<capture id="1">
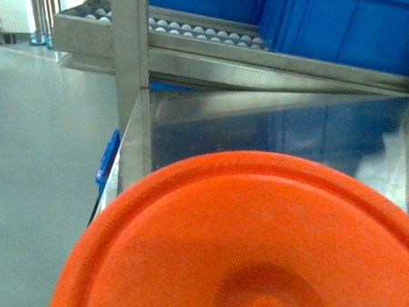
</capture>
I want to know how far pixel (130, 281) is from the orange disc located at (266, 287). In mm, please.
28

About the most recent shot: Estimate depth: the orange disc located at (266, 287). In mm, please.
74

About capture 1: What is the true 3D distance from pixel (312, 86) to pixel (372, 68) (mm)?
176

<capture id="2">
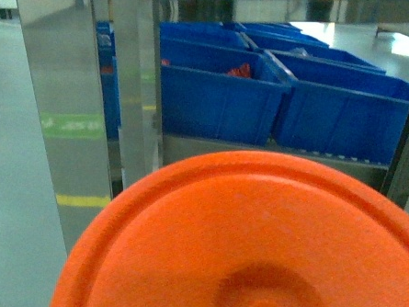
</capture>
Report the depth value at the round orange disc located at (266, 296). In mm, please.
74

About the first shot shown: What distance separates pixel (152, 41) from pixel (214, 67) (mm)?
141

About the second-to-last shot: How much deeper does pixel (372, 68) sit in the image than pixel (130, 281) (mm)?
788

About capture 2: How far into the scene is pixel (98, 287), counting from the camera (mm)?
73

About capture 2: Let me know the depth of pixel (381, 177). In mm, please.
956

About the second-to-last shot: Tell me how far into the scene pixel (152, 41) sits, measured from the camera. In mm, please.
769

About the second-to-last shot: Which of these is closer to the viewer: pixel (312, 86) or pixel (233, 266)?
pixel (233, 266)

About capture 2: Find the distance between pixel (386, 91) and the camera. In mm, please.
1245

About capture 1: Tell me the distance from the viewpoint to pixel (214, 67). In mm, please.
755

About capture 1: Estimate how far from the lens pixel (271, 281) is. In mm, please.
74

